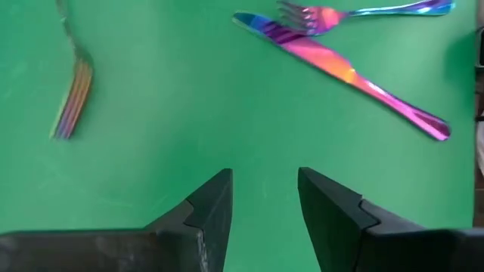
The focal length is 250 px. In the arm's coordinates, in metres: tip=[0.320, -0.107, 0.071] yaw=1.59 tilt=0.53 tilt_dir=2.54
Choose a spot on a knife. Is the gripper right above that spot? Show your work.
Knife: at (341, 69)
Spot straight below the gripper: (226, 172)
Error right in the image ~ 0.097 m
Error up in the image ~ 0.084 m
Image right, in the arm's axes = (cos(yaw), sin(yaw)) = (cos(1.59), sin(1.59)) = (-0.019, 1.000)
Image up, in the arm's axes = (-sin(yaw), cos(yaw)) = (-1.000, -0.019)
Move = error right * image right + error up * image up = 0.097 * (-0.019, 1.000) + 0.084 * (-1.000, -0.019) = (-0.086, 0.095) m
Goal = tip + move = (0.320, -0.107) + (-0.086, 0.095) = (0.234, -0.012) m
Length of the move = sqrt((-0.086)**2 + 0.095**2) = 0.128 m
Lined up (within 0.02 m)? 0.128 >= 0.02, so no
